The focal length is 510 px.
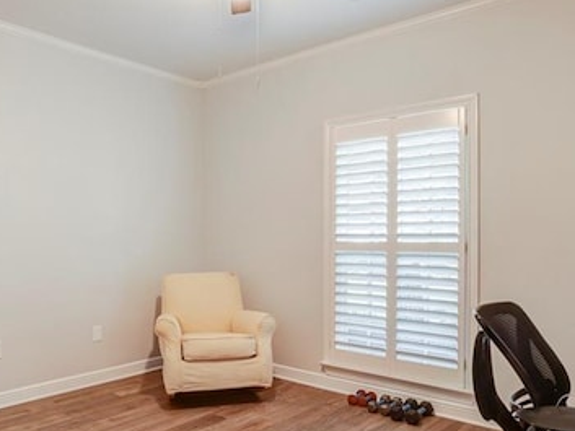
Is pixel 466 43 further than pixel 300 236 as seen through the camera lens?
No

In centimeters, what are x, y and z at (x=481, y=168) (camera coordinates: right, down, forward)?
(124, -30, 339)

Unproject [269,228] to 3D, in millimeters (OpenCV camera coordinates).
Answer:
(-169, 119, 4483)

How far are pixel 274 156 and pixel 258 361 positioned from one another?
1.77m

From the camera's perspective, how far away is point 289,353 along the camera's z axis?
4.32 meters

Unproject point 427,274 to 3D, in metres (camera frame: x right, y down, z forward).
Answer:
(0.95, 0.40, 3.54)

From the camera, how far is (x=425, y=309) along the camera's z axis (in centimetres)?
354

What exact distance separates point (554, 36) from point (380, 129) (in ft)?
3.89

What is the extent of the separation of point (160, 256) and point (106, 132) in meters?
1.20

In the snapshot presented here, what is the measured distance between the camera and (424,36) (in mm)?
3649

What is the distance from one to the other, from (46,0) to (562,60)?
3198mm

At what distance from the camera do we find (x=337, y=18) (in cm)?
361

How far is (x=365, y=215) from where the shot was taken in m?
3.85

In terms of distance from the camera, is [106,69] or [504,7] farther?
[106,69]

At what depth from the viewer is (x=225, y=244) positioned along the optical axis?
4818mm

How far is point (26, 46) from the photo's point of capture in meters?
3.67

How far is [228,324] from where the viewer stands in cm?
416

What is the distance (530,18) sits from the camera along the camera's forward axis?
3.25 m

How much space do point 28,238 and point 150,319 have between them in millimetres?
1332

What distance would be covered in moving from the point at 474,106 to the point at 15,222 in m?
3.29
